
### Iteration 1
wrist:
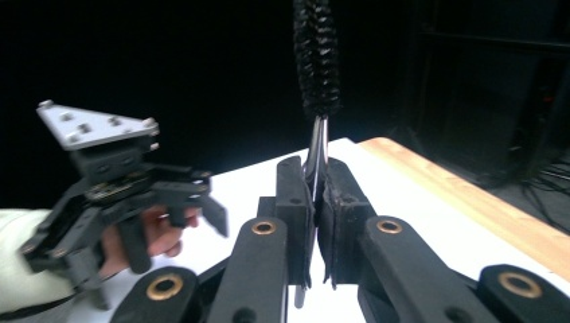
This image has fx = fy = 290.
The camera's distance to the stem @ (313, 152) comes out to 9.6 centimetres.

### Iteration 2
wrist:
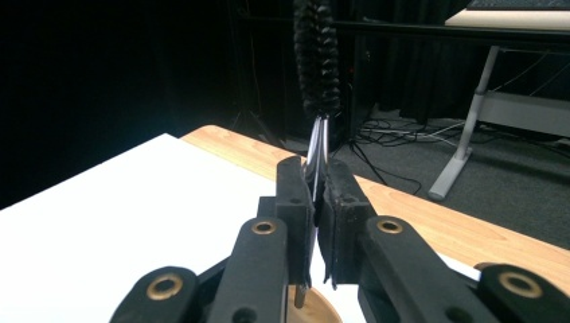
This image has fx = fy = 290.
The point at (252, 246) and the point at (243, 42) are 139.5 centimetres apart.
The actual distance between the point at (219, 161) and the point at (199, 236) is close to 16.1 centimetres.
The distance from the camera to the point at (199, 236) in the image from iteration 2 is 34.1 centimetres.
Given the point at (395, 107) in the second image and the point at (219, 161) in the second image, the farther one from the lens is the point at (395, 107) in the second image.
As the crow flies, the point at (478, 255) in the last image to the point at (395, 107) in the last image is 188.8 centimetres.
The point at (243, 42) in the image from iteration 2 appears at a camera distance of 132.8 centimetres.
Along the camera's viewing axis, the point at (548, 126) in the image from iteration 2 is 132.8 centimetres out.
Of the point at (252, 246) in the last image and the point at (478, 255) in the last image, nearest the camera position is the point at (252, 246) in the last image.
